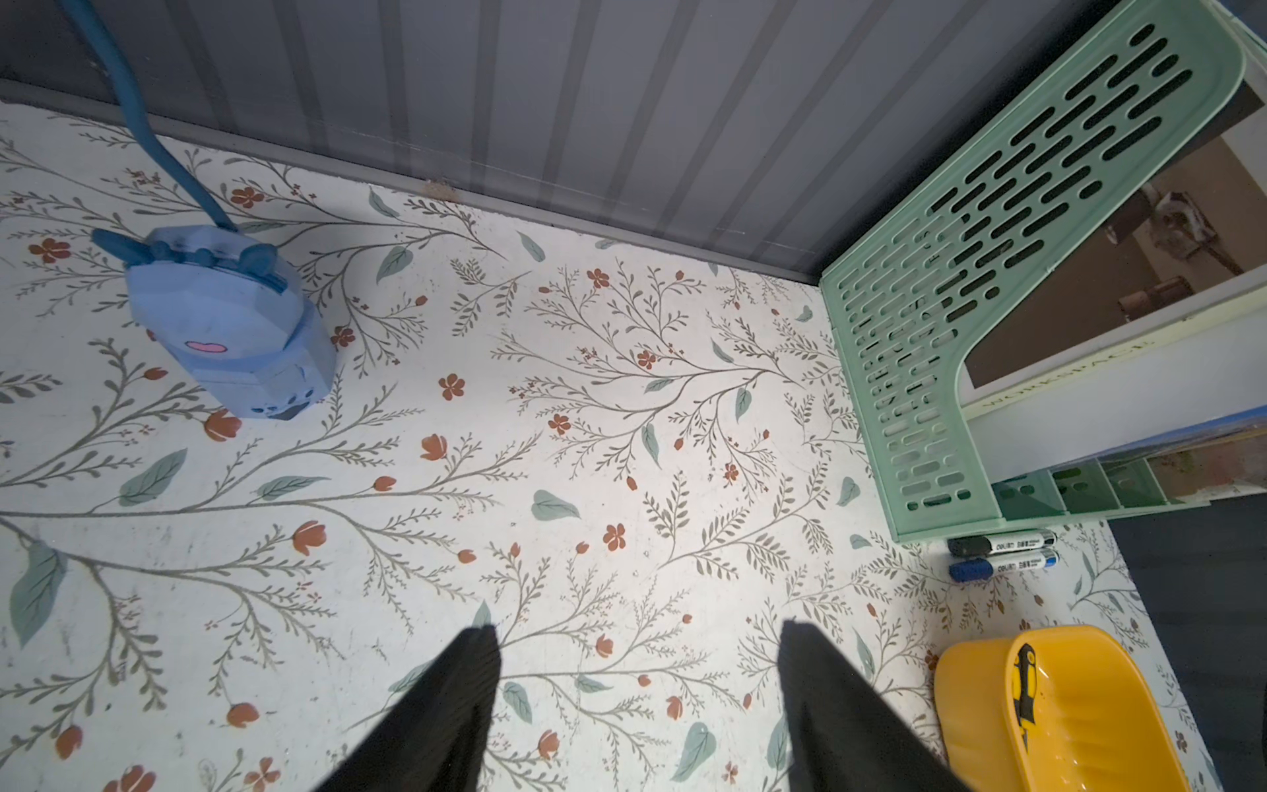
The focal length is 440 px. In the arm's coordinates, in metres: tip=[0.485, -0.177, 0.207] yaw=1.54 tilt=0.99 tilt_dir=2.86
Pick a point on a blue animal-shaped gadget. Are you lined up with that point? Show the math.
Blue animal-shaped gadget: pixel (226, 322)
Going straight down, the gripper lands at: (513, 643)
Error right in the image ≈ -0.137 m
Error up in the image ≈ 0.107 m
Image right, in the arm's axes = (cos(yaw), sin(yaw)) = (cos(1.54), sin(1.54)) = (0.031, 1.000)
Image up, in the arm's axes = (-sin(yaw), cos(yaw)) = (-1.000, 0.031)
Move = error right · image right + error up · image up = -0.137 · (0.031, 1.000) + 0.107 · (-1.000, 0.031) = (-0.111, -0.134) m
Goal = tip + move = (0.485, -0.177) + (-0.111, -0.134) = (0.374, -0.311) m
Distance to move = √((-0.111)² + (-0.134)²) = 0.174 m
Lined up (within 0.02 m)? 0.174 ≥ 0.02, so no
